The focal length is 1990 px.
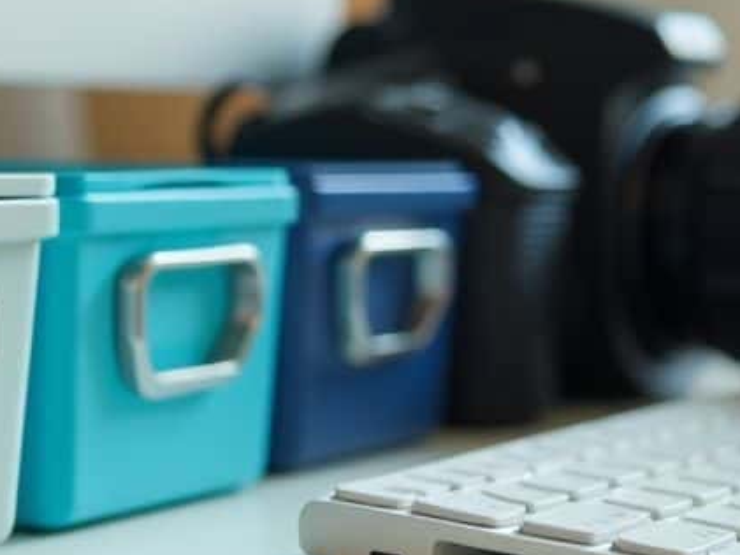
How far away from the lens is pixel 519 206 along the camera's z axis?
75cm

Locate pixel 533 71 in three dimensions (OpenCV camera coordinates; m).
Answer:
(0.07, -0.09, 0.85)

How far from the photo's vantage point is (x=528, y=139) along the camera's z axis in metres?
0.77

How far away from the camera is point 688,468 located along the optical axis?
1.93ft

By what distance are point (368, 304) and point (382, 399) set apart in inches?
1.4

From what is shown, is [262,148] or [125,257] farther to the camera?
[262,148]

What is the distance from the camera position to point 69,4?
31.3 inches

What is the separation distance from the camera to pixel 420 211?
704 millimetres

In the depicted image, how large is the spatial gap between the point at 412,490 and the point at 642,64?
36cm

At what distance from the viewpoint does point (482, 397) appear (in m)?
0.76

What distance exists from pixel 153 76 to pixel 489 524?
0.40 meters

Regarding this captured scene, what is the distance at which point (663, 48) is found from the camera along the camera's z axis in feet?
2.74

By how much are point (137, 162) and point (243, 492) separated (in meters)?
0.42

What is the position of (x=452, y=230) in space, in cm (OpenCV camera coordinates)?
(3, -2, 73)

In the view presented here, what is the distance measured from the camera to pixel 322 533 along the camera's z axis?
51cm

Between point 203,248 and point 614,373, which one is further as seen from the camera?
point 614,373

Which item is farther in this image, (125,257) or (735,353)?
(735,353)

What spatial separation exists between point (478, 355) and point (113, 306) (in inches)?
9.4

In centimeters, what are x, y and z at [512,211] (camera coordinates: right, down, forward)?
(5, -2, 75)

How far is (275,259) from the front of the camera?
2.02 ft

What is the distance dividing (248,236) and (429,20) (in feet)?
0.99
